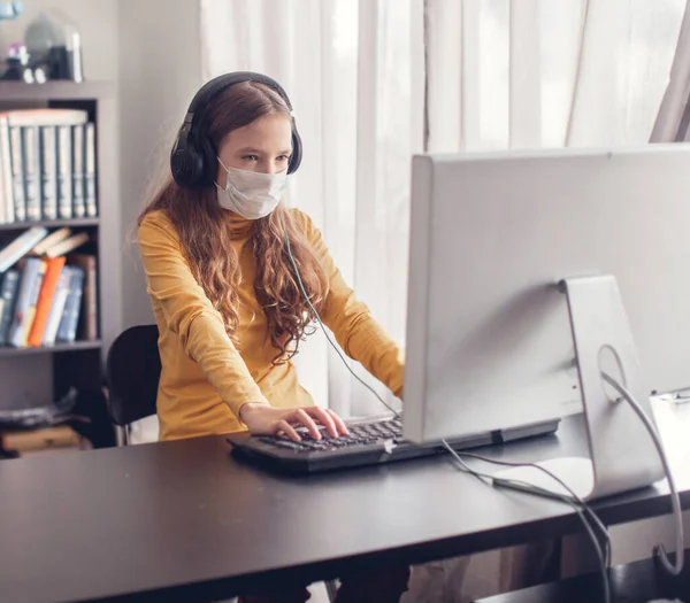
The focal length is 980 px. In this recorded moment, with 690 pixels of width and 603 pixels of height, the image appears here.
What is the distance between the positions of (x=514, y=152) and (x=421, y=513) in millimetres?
406

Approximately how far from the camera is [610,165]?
1.08m

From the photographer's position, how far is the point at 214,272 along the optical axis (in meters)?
1.68

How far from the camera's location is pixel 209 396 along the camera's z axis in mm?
1679

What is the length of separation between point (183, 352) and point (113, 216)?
3.19 feet

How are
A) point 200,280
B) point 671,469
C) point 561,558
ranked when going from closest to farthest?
point 671,469, point 200,280, point 561,558

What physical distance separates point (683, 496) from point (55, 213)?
1830 millimetres

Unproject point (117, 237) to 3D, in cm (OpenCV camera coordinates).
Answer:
(-60, -17, 258)

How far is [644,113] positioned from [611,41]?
158 mm

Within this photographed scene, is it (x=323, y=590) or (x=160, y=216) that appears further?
(x=323, y=590)

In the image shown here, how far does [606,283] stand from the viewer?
112 centimetres

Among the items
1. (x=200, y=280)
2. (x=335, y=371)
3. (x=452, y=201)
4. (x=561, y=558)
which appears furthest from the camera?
(x=335, y=371)

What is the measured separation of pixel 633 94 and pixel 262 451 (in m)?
1.14

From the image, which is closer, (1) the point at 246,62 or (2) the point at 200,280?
(2) the point at 200,280

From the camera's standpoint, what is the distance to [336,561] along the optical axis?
962 mm

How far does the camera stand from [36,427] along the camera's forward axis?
2549 millimetres

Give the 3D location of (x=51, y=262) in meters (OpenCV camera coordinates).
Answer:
(-0.76, -0.10, 2.55)

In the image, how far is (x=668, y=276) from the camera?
1.18m

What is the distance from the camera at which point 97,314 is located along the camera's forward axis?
2596mm

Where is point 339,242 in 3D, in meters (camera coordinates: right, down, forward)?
(-0.01, -0.15, 2.46)

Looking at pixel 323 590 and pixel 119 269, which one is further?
pixel 119 269

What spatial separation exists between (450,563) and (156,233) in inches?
44.4

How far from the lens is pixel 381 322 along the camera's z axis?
8.02 ft
